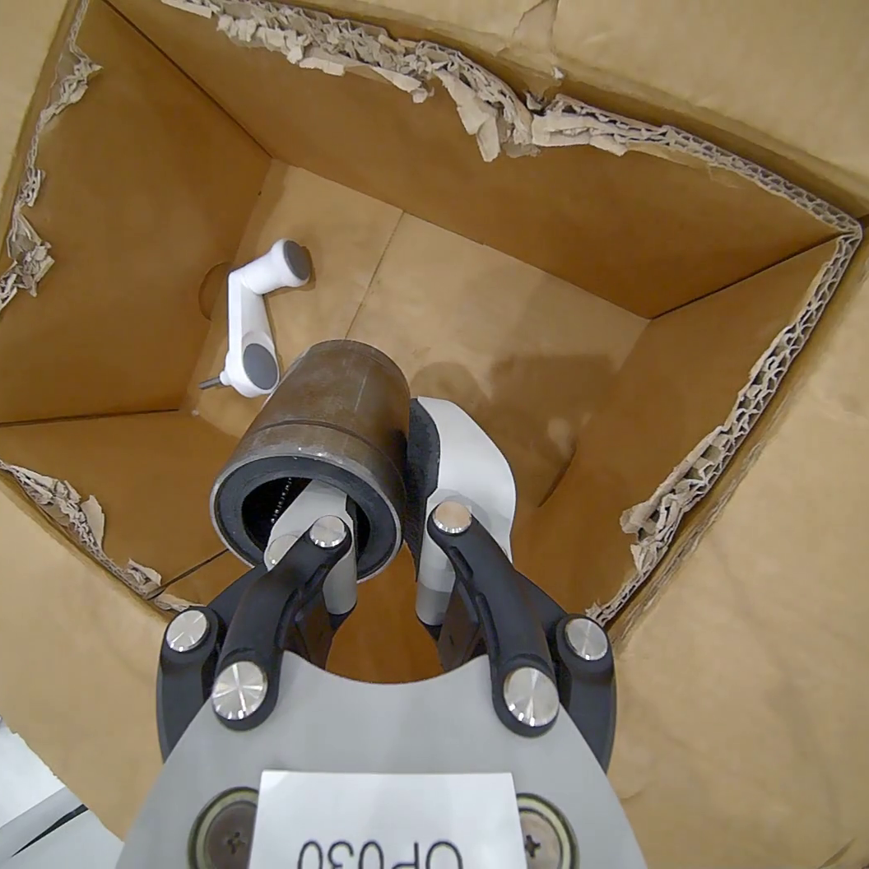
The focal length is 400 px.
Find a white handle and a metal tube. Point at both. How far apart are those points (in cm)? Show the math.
White handle: at (249, 319), depth ≈ 28.5 cm
Metal tube: at (323, 412), depth ≈ 10.6 cm
Gap across the image ≈ 11.4 cm
Depth gap = 28.5 - 10.6 = 17.9 cm
Straight-line distance = sqrt(gap across the image^2 + depth gap^2) = sqrt(11.4^2 + 17.9^2) = 21.2 cm
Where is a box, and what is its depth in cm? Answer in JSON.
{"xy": [638, 245], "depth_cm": 15.7}
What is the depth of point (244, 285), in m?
0.285
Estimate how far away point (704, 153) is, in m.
0.093
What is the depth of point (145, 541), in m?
0.198
